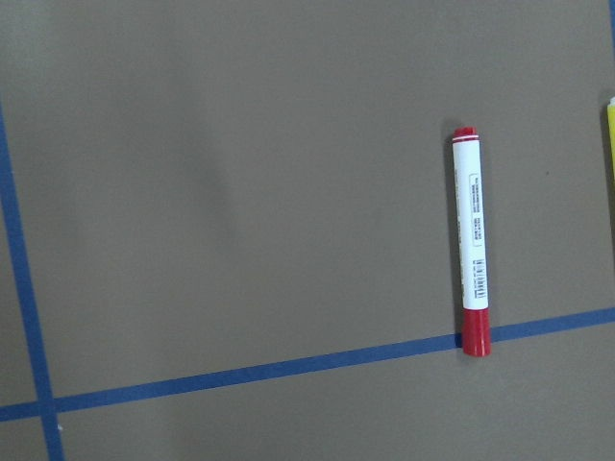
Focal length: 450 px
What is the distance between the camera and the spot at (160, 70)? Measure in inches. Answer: about 10.8 inches
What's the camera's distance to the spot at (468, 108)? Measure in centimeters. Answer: about 28.8 centimeters
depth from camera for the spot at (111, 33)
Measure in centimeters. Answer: about 27.0 centimeters
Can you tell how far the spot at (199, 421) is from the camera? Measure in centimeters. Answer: about 28.9 centimeters
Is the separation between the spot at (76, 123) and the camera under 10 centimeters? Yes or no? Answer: no
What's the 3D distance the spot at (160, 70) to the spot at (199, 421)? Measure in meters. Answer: about 0.223 meters
